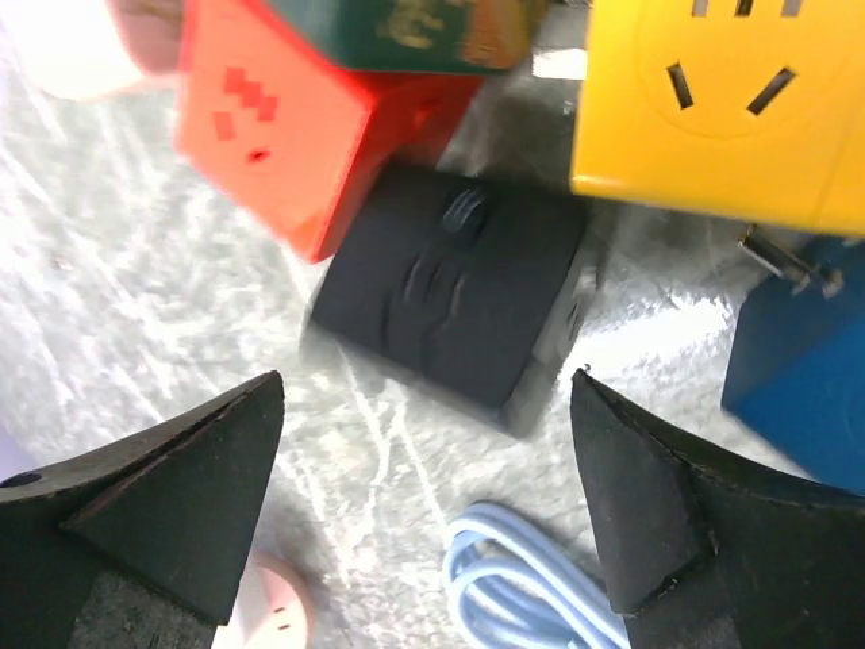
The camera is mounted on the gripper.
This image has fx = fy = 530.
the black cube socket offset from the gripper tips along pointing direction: 1.3 cm
